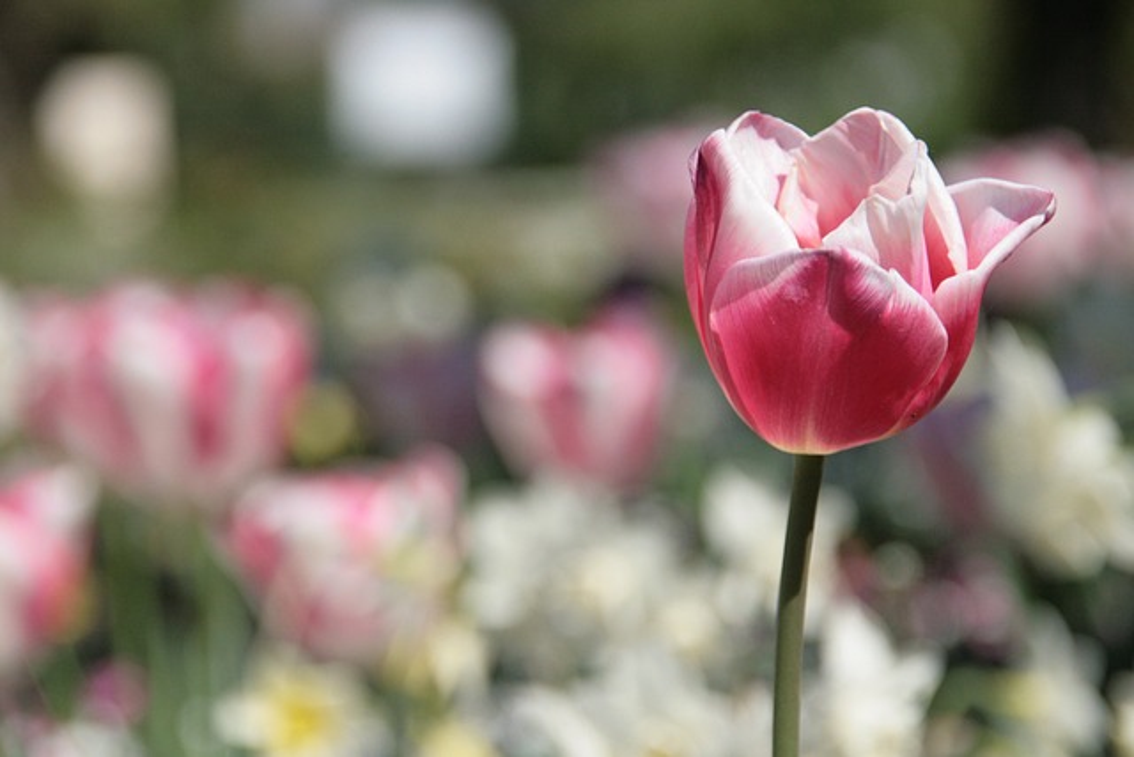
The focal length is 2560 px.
I'd like to know the width of the pink tulip at [838, 275]. Use millimetres. Tell me briefly. 56 millimetres, roughly.
Camera-to-pink tulip at [838, 275] range in millimetres? Tell me briefly. About 430 millimetres from the camera.
Could a parallel gripper set to 80 millimetres close around the tulip petal at [821, 348]? Yep.
